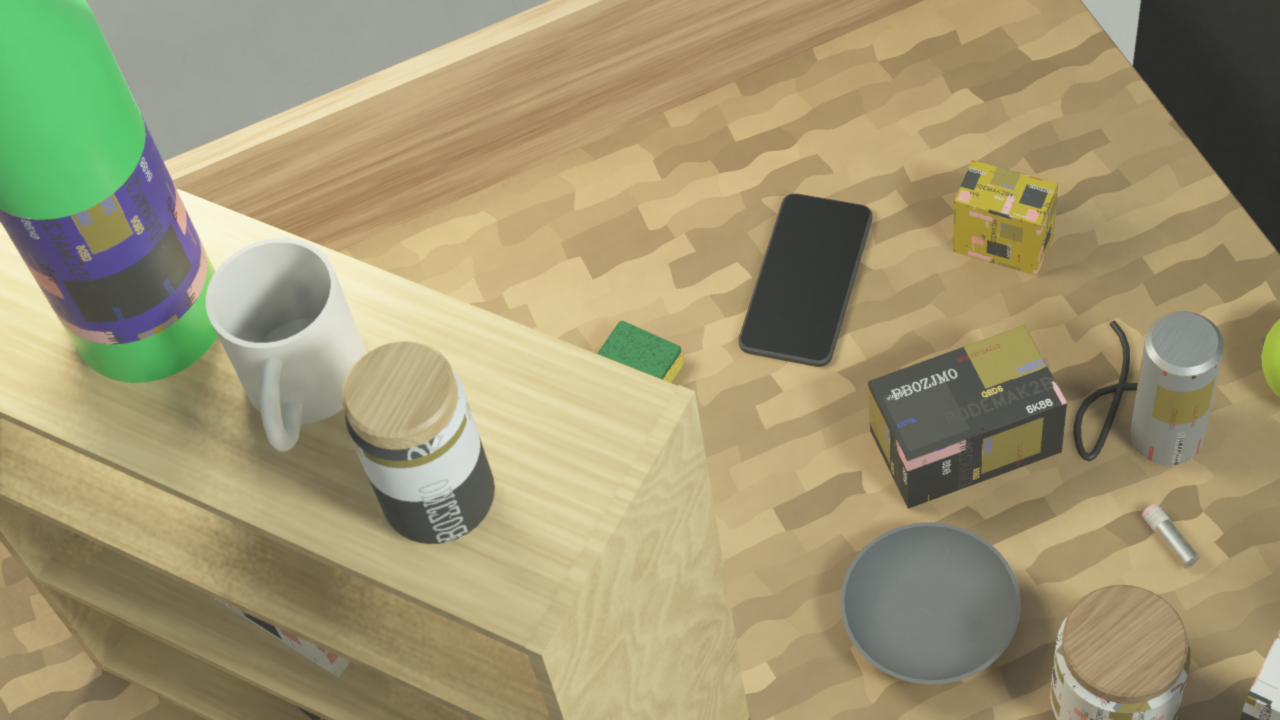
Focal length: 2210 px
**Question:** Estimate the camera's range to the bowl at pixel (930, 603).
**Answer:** About 1.58 metres.

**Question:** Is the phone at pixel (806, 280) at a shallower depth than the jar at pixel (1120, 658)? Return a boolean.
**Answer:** False

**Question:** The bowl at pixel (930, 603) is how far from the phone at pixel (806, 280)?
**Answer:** About 0.29 metres.

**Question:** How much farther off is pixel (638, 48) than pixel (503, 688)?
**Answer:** About 0.51 metres.

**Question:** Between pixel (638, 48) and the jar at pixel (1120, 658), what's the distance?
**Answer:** About 0.64 metres.

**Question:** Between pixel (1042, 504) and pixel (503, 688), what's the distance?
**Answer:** About 0.52 metres.

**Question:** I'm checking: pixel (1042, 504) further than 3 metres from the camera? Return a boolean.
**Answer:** False

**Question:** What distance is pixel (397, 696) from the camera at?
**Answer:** About 1.42 metres.

